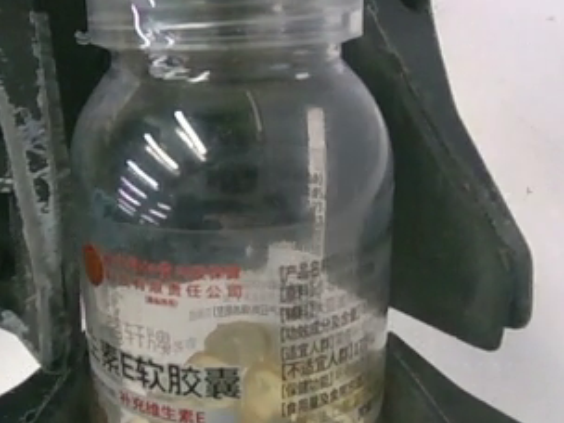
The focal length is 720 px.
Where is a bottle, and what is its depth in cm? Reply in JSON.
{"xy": [234, 160], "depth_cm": 9.5}
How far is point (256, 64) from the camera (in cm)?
9.6
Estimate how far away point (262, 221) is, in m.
0.097
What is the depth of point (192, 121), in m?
0.096
